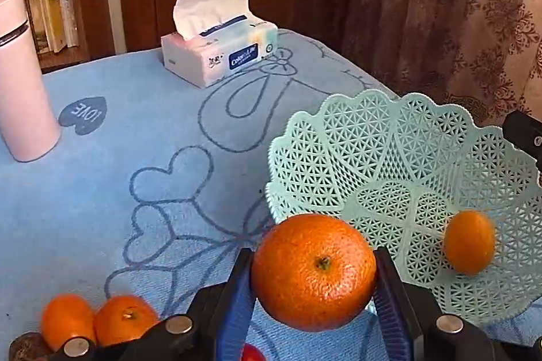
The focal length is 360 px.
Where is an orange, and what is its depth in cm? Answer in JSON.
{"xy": [312, 273], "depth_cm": 9.7}
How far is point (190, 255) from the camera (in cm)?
22.7
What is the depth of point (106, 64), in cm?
42.2
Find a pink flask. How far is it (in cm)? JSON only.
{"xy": [24, 86], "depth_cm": 24.0}
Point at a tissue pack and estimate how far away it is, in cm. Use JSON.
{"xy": [223, 50], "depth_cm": 38.6}
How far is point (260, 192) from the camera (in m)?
0.279
